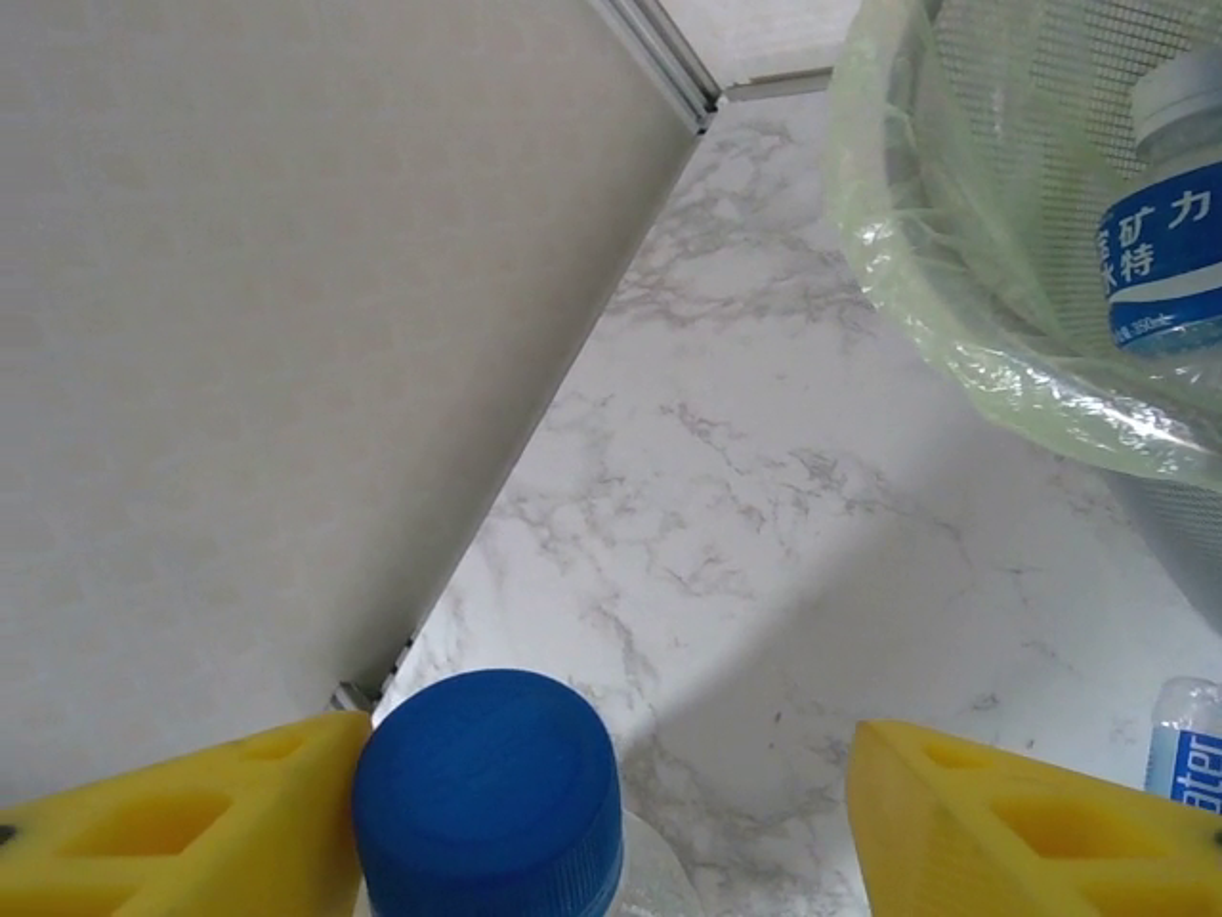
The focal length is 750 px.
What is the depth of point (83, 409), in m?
0.548
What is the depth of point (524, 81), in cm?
71.3
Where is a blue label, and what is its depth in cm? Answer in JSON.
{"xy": [1159, 237], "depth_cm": 23.1}
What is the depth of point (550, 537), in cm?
64.6
